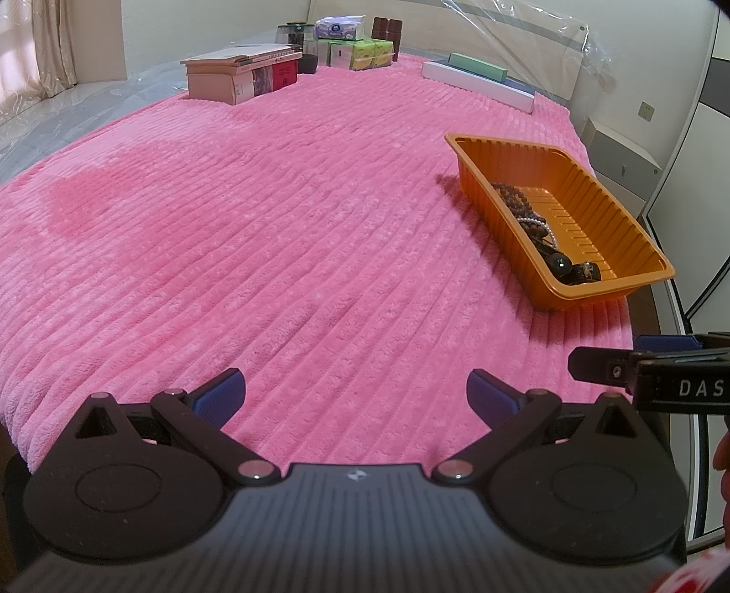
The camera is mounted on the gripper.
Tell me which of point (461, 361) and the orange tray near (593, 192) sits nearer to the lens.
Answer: Point (461, 361) is closer to the camera.
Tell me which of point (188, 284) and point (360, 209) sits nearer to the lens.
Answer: Point (188, 284) is closer to the camera.
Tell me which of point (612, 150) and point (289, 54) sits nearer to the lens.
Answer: Point (289, 54) is closer to the camera.
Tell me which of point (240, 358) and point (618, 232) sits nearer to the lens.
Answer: Point (240, 358) is closer to the camera.
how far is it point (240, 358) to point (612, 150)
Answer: I get 166.1 cm.
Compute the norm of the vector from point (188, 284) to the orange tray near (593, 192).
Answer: About 47.0 cm.
